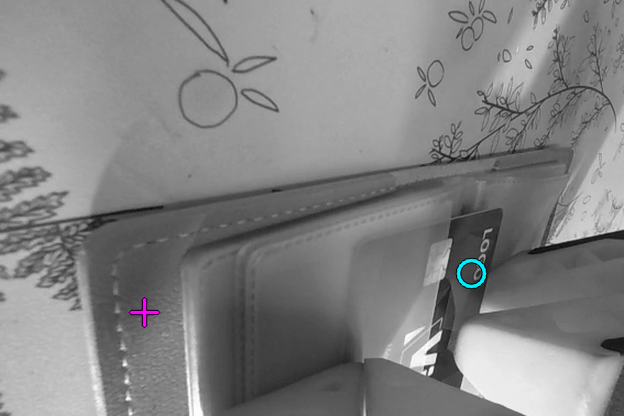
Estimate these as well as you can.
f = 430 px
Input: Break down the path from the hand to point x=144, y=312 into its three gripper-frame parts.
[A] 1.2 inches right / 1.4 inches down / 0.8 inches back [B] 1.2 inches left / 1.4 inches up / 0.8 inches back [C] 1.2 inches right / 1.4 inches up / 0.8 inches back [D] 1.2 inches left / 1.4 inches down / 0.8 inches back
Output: B
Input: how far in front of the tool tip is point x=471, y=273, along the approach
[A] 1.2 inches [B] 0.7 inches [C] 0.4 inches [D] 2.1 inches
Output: A
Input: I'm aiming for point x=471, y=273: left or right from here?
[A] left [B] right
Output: B
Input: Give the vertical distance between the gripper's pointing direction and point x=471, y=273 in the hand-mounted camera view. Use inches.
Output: 0.3 inches up
